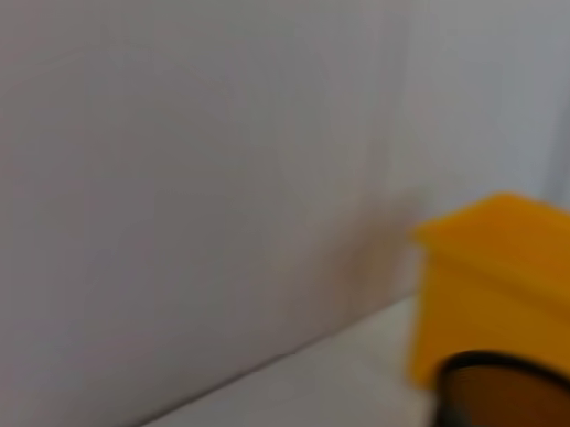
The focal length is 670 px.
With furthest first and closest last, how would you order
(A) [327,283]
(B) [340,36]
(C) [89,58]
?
(A) [327,283] → (B) [340,36] → (C) [89,58]

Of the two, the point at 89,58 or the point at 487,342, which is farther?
the point at 487,342

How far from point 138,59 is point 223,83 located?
0.06 meters

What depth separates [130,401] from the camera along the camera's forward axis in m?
0.39

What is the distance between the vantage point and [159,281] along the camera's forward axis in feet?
1.21

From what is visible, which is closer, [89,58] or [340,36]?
[89,58]

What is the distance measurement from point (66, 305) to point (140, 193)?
6.6cm

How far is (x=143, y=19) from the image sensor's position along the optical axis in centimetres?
30.6

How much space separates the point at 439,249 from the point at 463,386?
0.10m

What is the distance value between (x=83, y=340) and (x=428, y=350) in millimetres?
222

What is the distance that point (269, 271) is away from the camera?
0.44 metres

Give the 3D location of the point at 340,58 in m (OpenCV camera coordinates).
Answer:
(0.034, -0.095, 0.418)

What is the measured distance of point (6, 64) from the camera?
26.7cm

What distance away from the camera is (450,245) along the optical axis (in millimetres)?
400

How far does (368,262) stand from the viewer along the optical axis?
0.53m

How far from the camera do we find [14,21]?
0.27 meters

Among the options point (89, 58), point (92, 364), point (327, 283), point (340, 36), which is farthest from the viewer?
point (327, 283)

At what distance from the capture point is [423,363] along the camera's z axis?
0.45m

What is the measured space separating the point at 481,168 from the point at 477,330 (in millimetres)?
254

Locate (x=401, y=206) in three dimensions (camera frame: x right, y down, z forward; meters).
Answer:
(0.094, -0.006, 0.539)

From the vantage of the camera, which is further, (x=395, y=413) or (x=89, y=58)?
(x=395, y=413)

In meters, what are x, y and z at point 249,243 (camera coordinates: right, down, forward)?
(-0.022, 0.019, 0.413)

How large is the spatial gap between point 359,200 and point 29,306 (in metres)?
0.25
